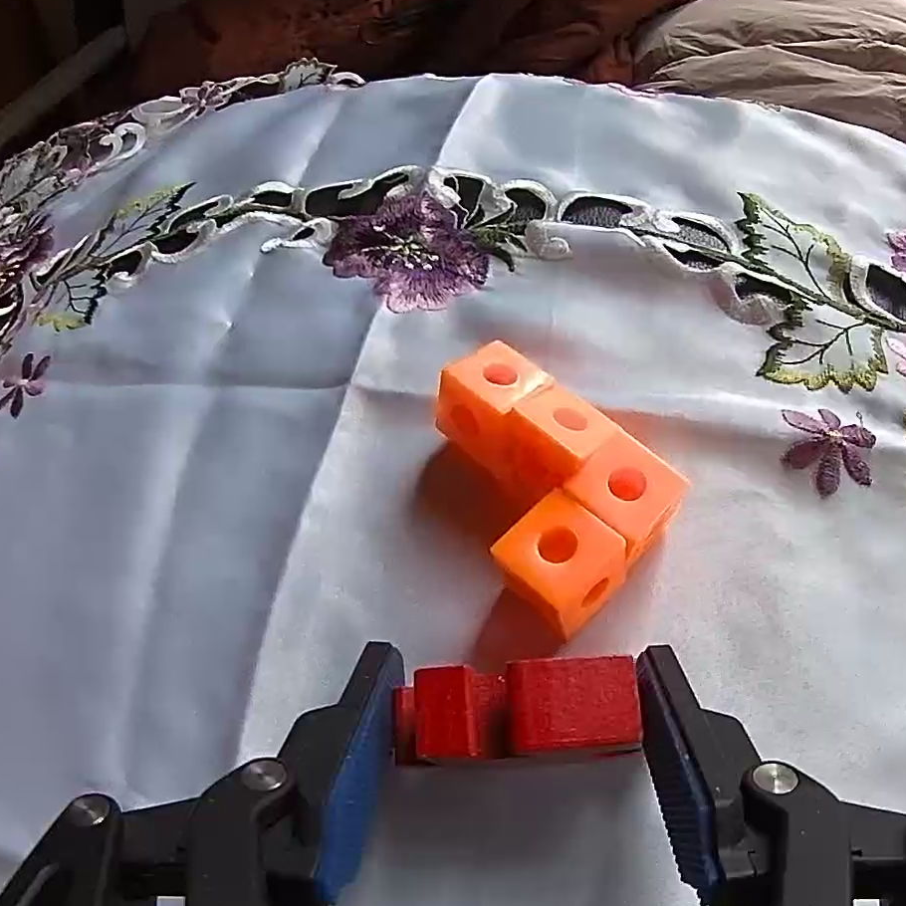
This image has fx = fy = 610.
[request] Ignore everything else; how wide is the orange block at (562, 559)?
[reply] 0.025 metres.
[request] Could you check which is nearer to the camera, the orange block at (562, 559) or the small red block at (567, 703)?
[reply] The small red block.
